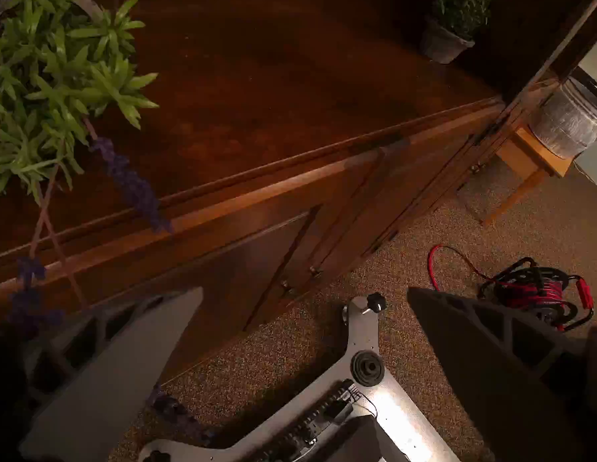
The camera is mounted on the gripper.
I'd like the distance from the camera to pixel (537,298).
103.7 centimetres

I want to know how far pixel (336,74) is from the camera.
38.5 centimetres

Camera-to-pixel (563,287) range?
111.4 centimetres

Is the gap between the camera and pixel (96,434) smaller than 3.2 centimetres?
no

